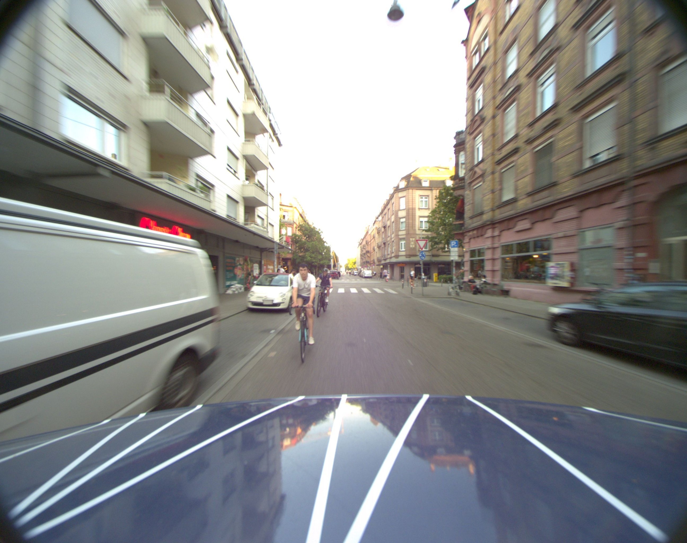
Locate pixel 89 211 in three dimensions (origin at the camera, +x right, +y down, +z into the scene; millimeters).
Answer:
(-7138, -1739, 6751)

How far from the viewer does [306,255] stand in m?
51.0

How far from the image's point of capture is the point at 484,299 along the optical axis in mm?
13616

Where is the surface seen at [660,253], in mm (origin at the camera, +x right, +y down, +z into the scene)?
(9411, -632, 7194)

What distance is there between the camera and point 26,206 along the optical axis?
5383 mm

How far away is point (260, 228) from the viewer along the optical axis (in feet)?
55.8

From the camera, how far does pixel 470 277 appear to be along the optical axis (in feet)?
53.2

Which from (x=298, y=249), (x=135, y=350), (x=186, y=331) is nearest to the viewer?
(x=135, y=350)

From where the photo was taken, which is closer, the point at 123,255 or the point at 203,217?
the point at 123,255

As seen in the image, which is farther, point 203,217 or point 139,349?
point 203,217

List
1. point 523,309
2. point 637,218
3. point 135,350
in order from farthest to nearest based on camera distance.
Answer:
point 523,309, point 637,218, point 135,350

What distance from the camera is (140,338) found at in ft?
6.94

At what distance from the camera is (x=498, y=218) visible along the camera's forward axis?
1441 cm

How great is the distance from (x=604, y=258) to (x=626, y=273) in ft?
2.97

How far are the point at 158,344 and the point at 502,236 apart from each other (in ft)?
53.7

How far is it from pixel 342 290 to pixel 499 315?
40.2 feet

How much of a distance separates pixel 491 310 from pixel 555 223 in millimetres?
4742

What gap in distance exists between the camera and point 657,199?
23.1 feet

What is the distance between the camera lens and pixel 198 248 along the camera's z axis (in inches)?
463

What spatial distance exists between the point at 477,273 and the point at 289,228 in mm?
41602

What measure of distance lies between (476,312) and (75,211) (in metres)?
13.4

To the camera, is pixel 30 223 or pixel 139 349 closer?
pixel 139 349

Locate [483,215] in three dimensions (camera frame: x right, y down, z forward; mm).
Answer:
(9039, -3810, 15763)
